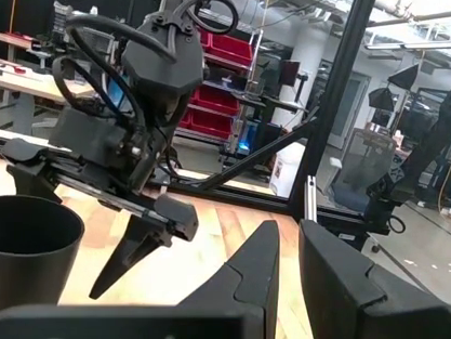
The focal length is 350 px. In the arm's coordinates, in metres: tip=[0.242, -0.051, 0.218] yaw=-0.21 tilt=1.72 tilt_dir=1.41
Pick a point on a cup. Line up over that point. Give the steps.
Cup: pixel (16, 232)
Going straight down, the gripper lands: below the image
Error right in the image ≈ -0.180 m
Error up in the image ≈ 0.162 m
Image right, in the arm's axes = (cos(yaw), sin(yaw)) = (cos(-0.21), sin(-0.21)) = (0.978, -0.208)
Image up, in the arm's axes = (-sin(yaw), cos(yaw)) = (0.208, 0.978)
Move = error right × image right + error up × image up = -0.180 × (0.978, -0.208) + 0.162 × (0.208, 0.978) = (-0.142, 0.196) m
Goal = tip + move = (0.242, -0.051) + (-0.142, 0.196) = (0.100, 0.145) m
Length of the move = √((-0.142)² + 0.196²) = 0.242 m
Lined up before the move (within 0.02 m)? 0.242 ≥ 0.02, so no
